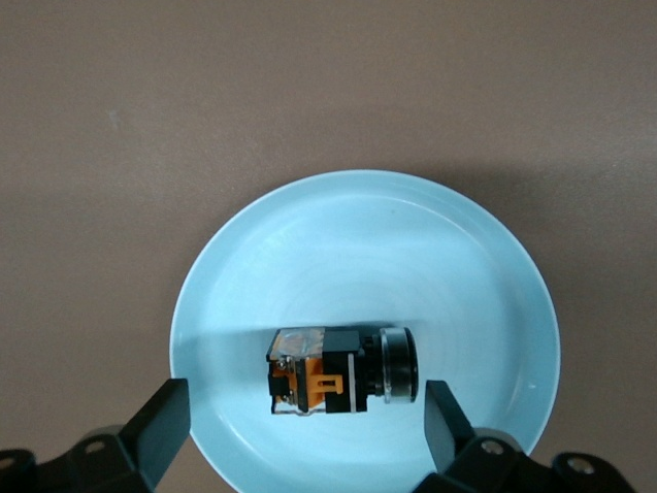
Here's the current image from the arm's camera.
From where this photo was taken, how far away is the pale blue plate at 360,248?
It's roughly 194mm from the lens.
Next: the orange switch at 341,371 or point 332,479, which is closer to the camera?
The orange switch at 341,371 is closer to the camera.
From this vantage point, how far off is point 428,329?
198mm, roughly.
